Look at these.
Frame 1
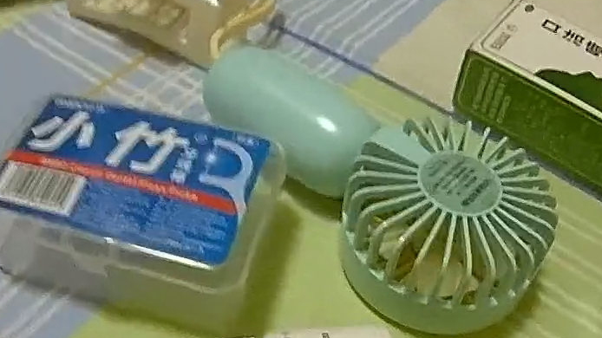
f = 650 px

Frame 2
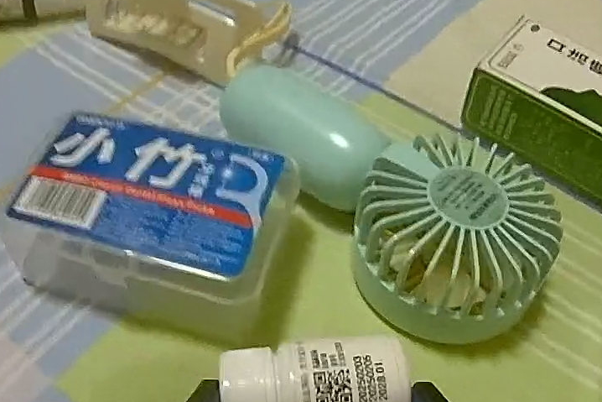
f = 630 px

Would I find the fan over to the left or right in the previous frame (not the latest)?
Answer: right
